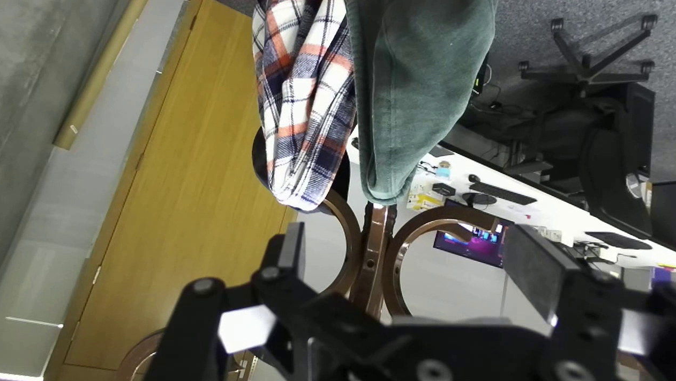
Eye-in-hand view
Camera-to-dark brown wooden coat stand at column 375, row 250 range? Report lengths in cm. A rough figure will do. -> 44
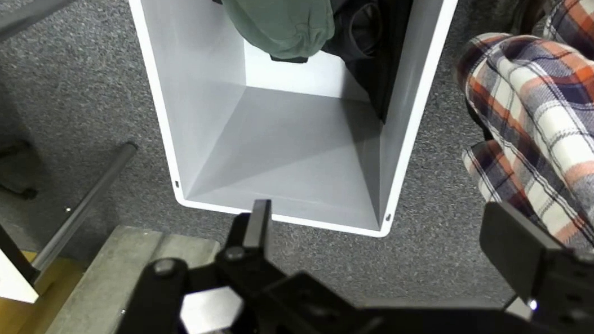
Camera-to-plaid shirt at column 576, row 122 range? Report lengths in cm. A rough figure will do. -> 32
